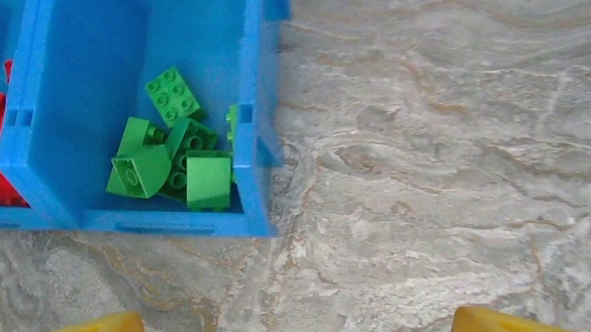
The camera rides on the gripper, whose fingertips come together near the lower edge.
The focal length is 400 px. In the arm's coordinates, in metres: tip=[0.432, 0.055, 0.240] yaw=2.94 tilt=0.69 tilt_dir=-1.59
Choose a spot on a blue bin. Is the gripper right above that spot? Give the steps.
Blue bin: at (123, 8)
Going straight down, the gripper lands at: (339, 291)
Gap right in the picture ≈ -0.169 m
Gap up in the picture ≈ 0.234 m
Picture right, in the arm's axes = (cos(yaw), sin(yaw)) = (cos(2.94), sin(2.94)) = (-0.980, 0.200)
Picture up, in the arm's axes = (-sin(yaw), cos(yaw)) = (-0.200, -0.980)
Move = gap right × picture right + gap up × picture up = -0.169 × (-0.980, 0.200) + 0.234 × (-0.200, -0.980) = (0.119, -0.263) m
Target = tip + move = (0.432, 0.055) + (0.119, -0.263) = (0.551, -0.208) m
Distance to move = √(0.119² + (-0.263)²) = 0.289 m
Lined up (within 0.02 m)? 0.289 ≥ 0.02, so no
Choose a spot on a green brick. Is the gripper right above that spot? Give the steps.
Green brick: at (175, 101)
Going straight down, the gripper lands at: (339, 291)
Gap right in the picture ≈ -0.128 m
Gap up in the picture ≈ 0.156 m
Picture right, in the arm's axes = (cos(yaw), sin(yaw)) = (cos(2.94), sin(2.94)) = (-0.980, 0.200)
Picture up, in the arm's axes = (-sin(yaw), cos(yaw)) = (-0.200, -0.980)
Move = gap right × picture right + gap up × picture up = -0.128 × (-0.980, 0.200) + 0.156 × (-0.200, -0.980) = (0.094, -0.178) m
Target = tip + move = (0.432, 0.055) + (0.094, -0.178) = (0.526, -0.123) m
Distance to move = √(0.094² + (-0.178)²) = 0.201 m
Lined up (within 0.02 m)? 0.201 ≥ 0.02, so no
